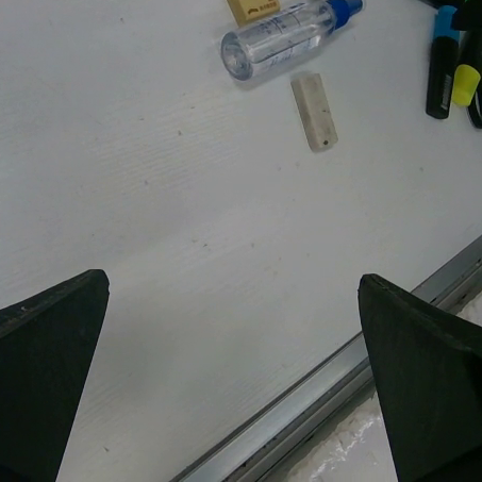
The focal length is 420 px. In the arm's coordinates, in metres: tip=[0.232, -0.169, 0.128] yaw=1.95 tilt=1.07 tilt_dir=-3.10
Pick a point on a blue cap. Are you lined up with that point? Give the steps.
Blue cap: at (439, 25)
Going straight down, the gripper lands at: (137, 276)
Gap right in the picture ≈ 0.272 m
Gap up in the picture ≈ 0.234 m
Picture right, in the arm's axes = (cos(yaw), sin(yaw)) = (cos(1.95), sin(1.95)) = (-0.370, 0.929)
Picture up, in the arm's axes = (-sin(yaw), cos(yaw)) = (-0.929, -0.370)
Move = gap right × picture right + gap up × picture up = 0.272 × (-0.370, 0.929) + 0.234 × (-0.929, -0.370) = (-0.318, 0.166) m
Goal = tip + move = (0.232, -0.169) + (-0.318, 0.166) = (-0.086, -0.003) m
Length of the move = √((-0.318)² + 0.166²) = 0.359 m
Lined up (within 0.02 m)? 0.359 ≥ 0.02, so no
